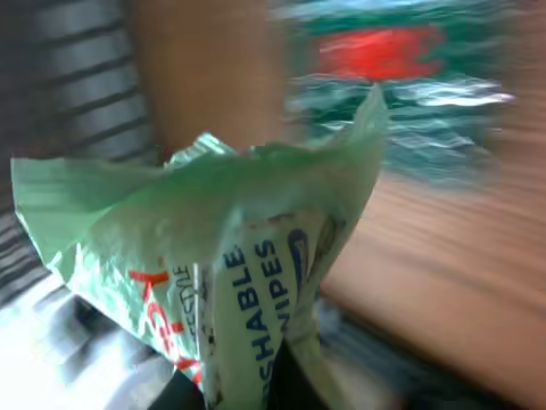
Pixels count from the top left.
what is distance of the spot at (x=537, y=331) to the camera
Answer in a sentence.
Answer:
The range from the camera to the spot at (x=537, y=331) is 24.8 cm.
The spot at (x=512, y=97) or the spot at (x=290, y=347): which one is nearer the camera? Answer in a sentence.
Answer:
Comparing the spot at (x=512, y=97) with the spot at (x=290, y=347), the nearer to the camera is the spot at (x=290, y=347).
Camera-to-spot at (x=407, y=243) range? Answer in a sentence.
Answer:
The spot at (x=407, y=243) has a depth from the camera of 28.6 cm.
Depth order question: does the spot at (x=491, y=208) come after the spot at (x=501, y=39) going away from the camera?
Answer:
yes
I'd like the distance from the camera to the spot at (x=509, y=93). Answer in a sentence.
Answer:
Looking through the camera, the spot at (x=509, y=93) is about 20.1 cm away.
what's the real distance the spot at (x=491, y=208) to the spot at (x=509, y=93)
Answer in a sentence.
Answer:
A straight line from the spot at (x=491, y=208) to the spot at (x=509, y=93) would be 6.9 cm long.
